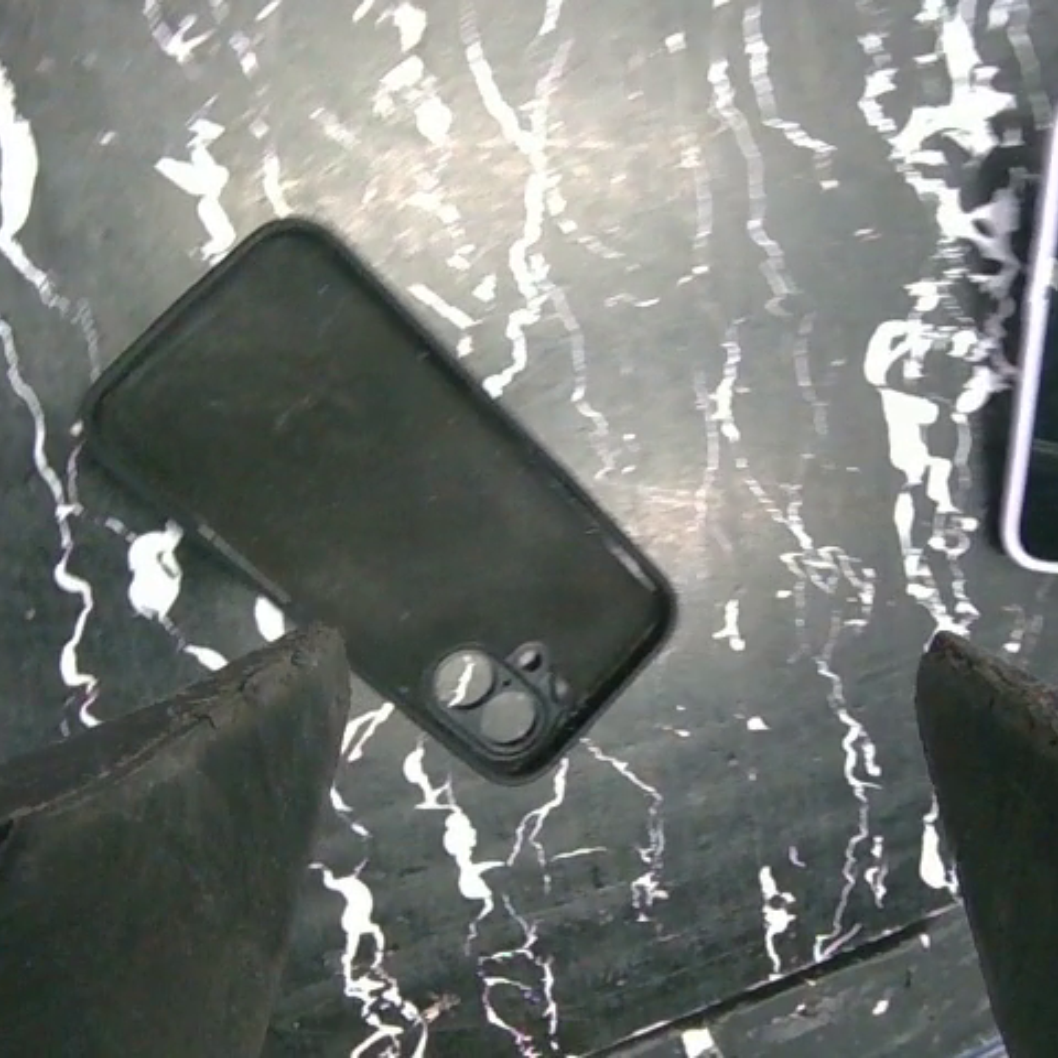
<question>What would a ruler say the phone seen at column 287, row 417 is, lengthwise?
A: 6.0 in
B: 2.7 in</question>
<answer>A</answer>
<question>Let's figure out how wide the phone seen at column 287, row 417 is.
A: 8.9 in
B: 2.9 in
C: 6.1 in
D: 4.2 in</question>
<answer>B</answer>
<question>What's the distance to the phone seen at column 287, row 417 from the camera position?
A: 2.3 in
B: 4.6 in
C: 18.6 in
D: 9.3 in</question>
<answer>D</answer>
